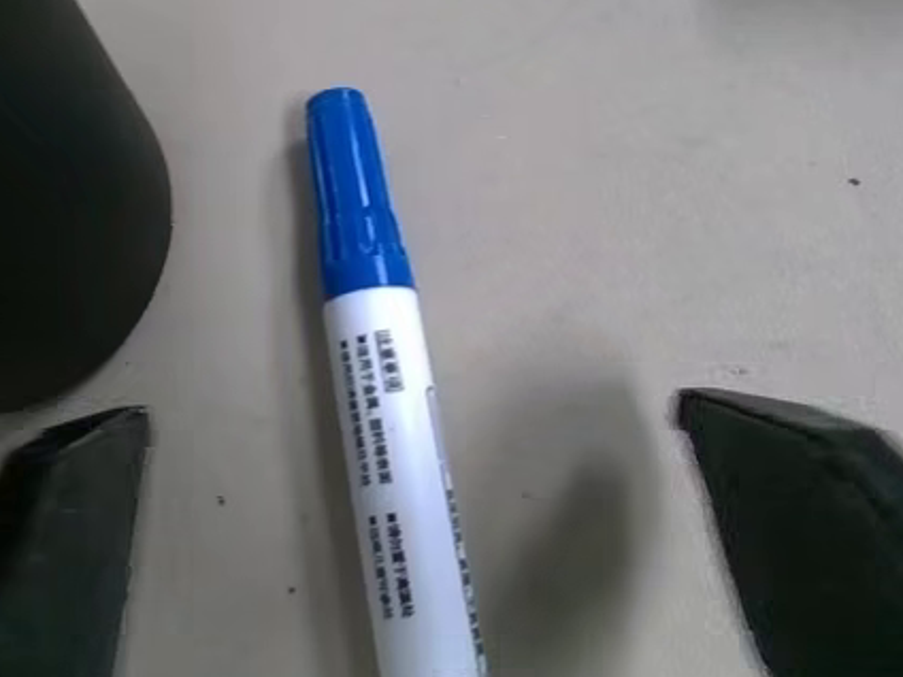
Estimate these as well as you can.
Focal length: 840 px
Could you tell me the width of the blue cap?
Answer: 0.4 inches.
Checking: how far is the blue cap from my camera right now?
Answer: 4.8 inches.
